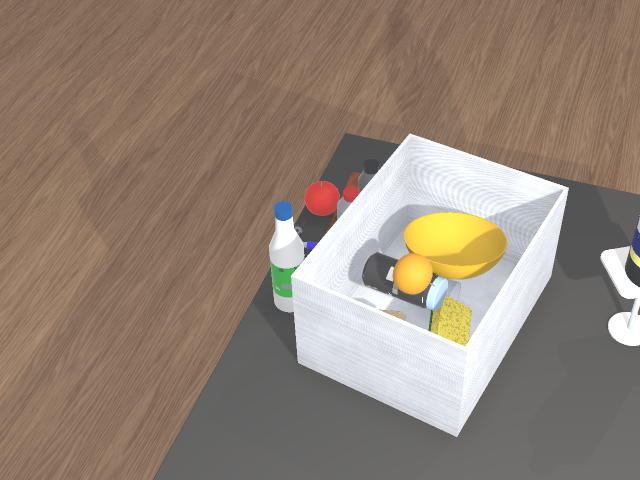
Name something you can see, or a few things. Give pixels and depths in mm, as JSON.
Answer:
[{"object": "bowl", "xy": [456, 243], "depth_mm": 1731}]

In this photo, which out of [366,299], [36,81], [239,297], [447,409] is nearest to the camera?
[447,409]

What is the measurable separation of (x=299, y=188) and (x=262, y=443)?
1.644 metres

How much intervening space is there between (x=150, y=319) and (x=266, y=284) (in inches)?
40.89

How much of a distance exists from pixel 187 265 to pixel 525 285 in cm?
148.8

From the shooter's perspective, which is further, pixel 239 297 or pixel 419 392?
pixel 239 297

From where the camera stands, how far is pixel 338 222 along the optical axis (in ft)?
5.215

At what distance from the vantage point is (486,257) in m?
1.690

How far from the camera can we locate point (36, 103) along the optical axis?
137.34 inches

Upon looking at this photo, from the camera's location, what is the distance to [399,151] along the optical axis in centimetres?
171.6

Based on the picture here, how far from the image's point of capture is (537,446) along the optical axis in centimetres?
153.3

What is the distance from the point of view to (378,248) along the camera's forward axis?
180.0 cm

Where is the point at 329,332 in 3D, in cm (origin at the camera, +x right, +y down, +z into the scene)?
(1.5, 14.8, 155.3)

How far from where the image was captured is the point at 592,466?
4.937 ft

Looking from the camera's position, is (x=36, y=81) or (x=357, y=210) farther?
(x=36, y=81)

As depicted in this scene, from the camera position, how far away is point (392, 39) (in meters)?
3.703

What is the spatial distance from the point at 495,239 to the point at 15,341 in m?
1.567

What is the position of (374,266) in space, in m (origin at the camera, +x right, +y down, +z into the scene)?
(0.091, 0.044, 1.627)
